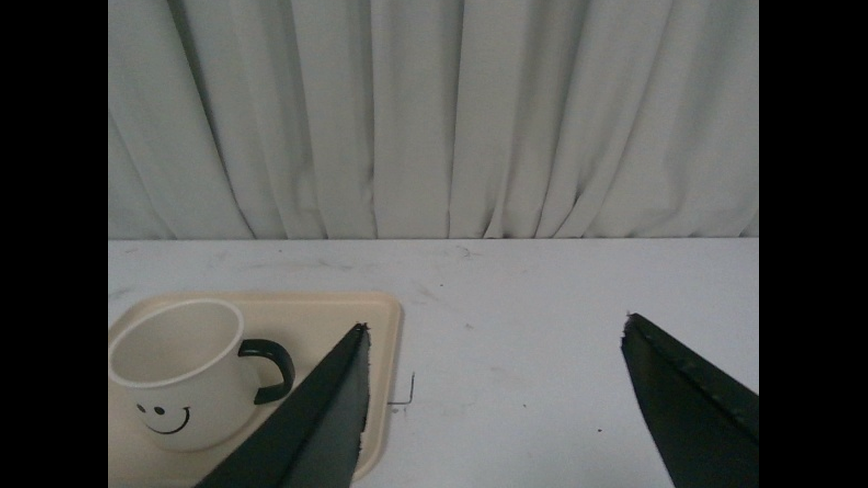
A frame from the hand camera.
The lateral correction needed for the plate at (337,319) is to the left.
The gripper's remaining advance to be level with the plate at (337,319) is 11.6 inches.
